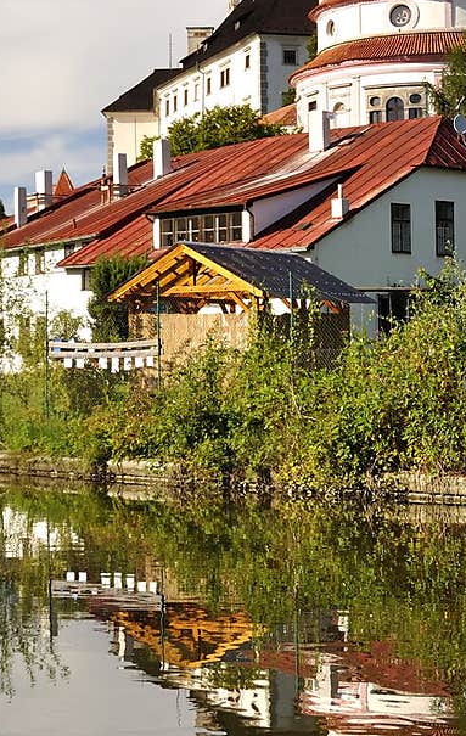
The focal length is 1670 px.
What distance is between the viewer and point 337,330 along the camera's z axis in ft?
132

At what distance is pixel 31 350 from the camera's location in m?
47.1

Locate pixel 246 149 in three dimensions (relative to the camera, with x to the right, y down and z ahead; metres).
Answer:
(0.47, -7.72, 58.56)

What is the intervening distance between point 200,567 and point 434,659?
24.6 ft

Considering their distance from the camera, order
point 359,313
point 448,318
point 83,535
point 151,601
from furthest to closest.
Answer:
point 359,313 → point 448,318 → point 83,535 → point 151,601

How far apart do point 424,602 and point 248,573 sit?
336 cm

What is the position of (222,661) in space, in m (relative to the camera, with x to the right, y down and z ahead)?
(-0.10, 2.60, 14.90)

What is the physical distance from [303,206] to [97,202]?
2218 centimetres

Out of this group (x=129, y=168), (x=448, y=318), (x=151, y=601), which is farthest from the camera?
(x=129, y=168)

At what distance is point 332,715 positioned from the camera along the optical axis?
12.5 meters

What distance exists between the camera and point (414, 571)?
21.5 m

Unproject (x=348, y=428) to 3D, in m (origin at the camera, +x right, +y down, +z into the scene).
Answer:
(2.19, 1.15, 31.70)

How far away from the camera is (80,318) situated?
52562 mm

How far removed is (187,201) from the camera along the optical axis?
5166 centimetres

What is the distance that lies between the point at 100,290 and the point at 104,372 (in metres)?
7.68

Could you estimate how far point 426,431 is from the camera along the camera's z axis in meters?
31.2

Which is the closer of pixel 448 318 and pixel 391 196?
pixel 448 318

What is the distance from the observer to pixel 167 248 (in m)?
49.4

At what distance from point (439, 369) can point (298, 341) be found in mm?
5378

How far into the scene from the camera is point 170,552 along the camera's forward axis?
23903 millimetres

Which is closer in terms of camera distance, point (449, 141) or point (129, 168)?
point (449, 141)

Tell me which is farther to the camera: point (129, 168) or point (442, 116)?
point (129, 168)

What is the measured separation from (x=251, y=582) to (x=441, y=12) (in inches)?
2243
